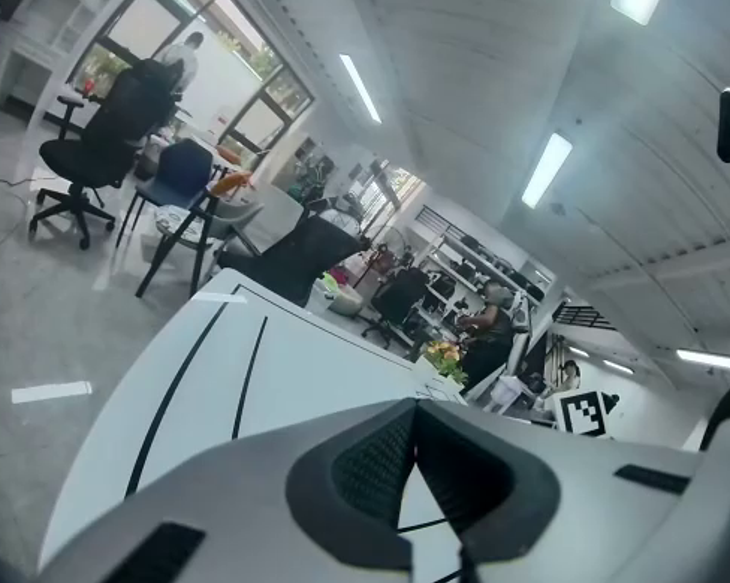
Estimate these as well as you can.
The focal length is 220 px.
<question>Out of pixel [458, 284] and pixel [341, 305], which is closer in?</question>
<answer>pixel [341, 305]</answer>
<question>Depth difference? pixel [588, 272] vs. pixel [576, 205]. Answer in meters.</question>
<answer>0.68 meters</answer>
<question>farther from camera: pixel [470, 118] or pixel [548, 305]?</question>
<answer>pixel [548, 305]</answer>
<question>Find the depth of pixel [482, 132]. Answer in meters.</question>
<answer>2.11 meters</answer>
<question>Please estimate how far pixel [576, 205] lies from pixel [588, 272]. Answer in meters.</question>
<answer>1.47 meters</answer>
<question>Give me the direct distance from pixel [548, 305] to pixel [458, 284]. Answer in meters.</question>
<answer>1.63 meters</answer>
